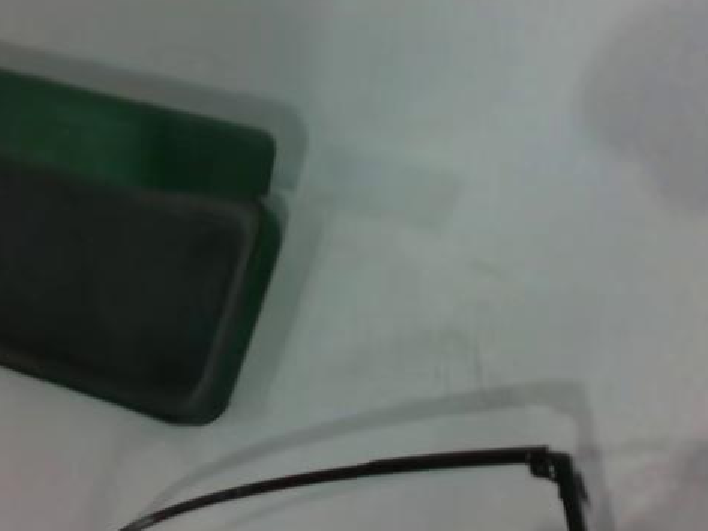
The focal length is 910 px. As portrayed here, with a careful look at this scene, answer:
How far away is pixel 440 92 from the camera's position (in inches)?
10.52

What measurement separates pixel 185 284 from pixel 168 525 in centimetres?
6.8

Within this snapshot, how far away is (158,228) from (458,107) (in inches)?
3.69

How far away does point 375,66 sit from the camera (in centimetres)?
27.4

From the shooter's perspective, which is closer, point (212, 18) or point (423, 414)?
point (423, 414)

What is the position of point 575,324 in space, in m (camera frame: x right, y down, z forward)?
(0.059, 0.016, 0.242)

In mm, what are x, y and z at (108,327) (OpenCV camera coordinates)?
(-71, 18, 261)

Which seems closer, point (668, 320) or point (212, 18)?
point (668, 320)

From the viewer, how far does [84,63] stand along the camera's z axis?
0.295 meters

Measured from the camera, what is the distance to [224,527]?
25.1cm

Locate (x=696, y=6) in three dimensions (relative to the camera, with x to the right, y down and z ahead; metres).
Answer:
(0.094, -0.071, 0.255)

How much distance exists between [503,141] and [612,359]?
68mm

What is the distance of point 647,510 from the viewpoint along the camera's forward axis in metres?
0.221

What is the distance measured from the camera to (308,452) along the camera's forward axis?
0.249 m

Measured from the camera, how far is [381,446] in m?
0.245

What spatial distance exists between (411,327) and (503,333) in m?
0.025

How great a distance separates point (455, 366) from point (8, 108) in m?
0.129

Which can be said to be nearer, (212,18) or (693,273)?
(693,273)

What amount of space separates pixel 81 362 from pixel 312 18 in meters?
0.125

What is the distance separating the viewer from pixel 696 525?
0.217 m

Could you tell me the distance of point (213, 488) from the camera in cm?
25.4
